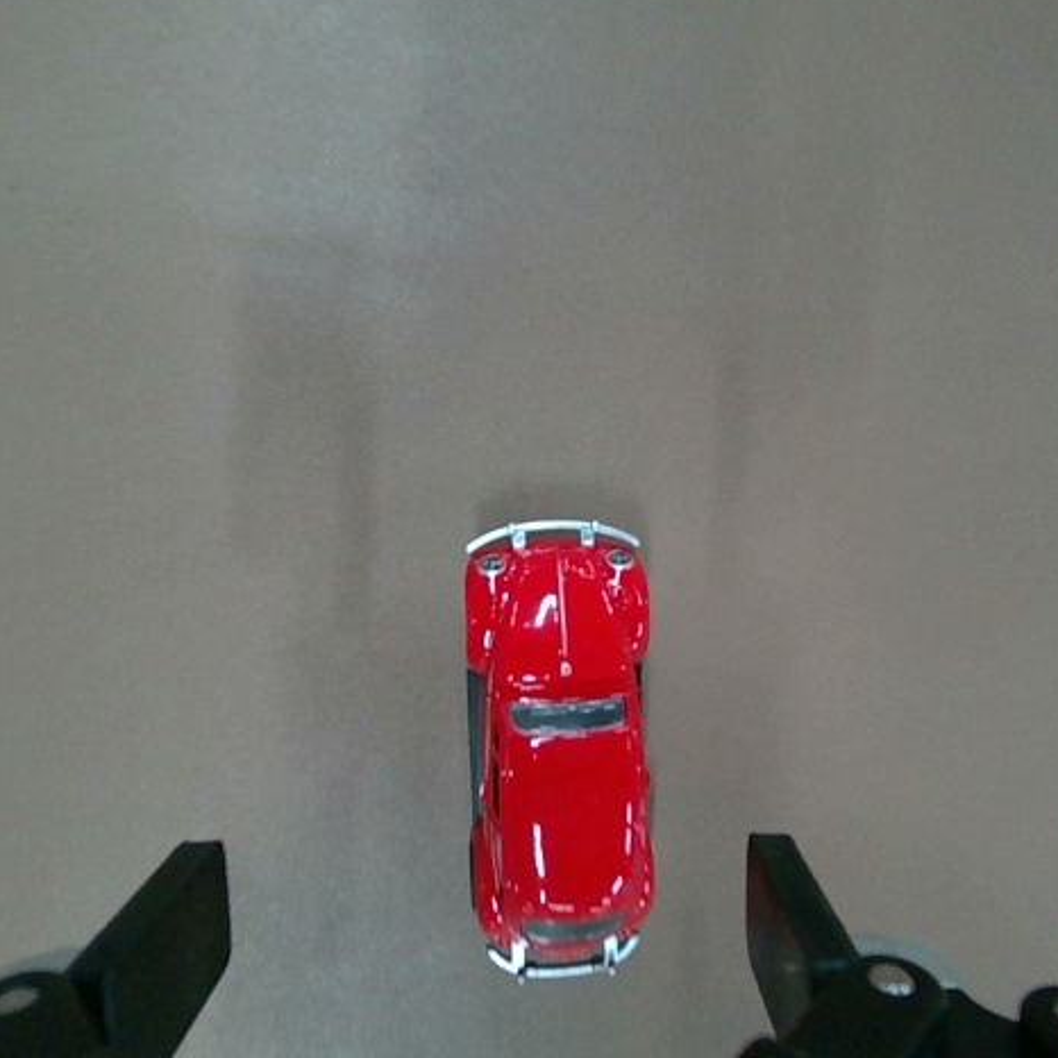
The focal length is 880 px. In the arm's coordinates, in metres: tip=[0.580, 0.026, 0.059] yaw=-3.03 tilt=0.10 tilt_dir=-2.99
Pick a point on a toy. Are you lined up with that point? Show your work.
Toy: pixel (561, 743)
Spot straight below the gripper: (486, 775)
Offset right in the image ≈ 0.017 m
Offset up in the image ≈ 0.009 m
Image right, in the arm's axes = (cos(yaw), sin(yaw)) = (cos(-3.03), sin(-3.03)) = (-0.994, -0.111)
Image up, in the arm's axes = (-sin(yaw), cos(yaw)) = (0.111, -0.994)
Move = offset right × image right + offset up × image up = 0.017 × (-0.994, -0.111) + 0.009 × (0.111, -0.994) = (-0.016, -0.011) m
Target = tip + move = (0.580, 0.026) + (-0.016, -0.011) = (0.564, 0.015) m
Distance to move = √((-0.016)² + (-0.011)²) = 0.019 m
Lined up (within 0.02 m)? 0.019 < 0.02, so yes
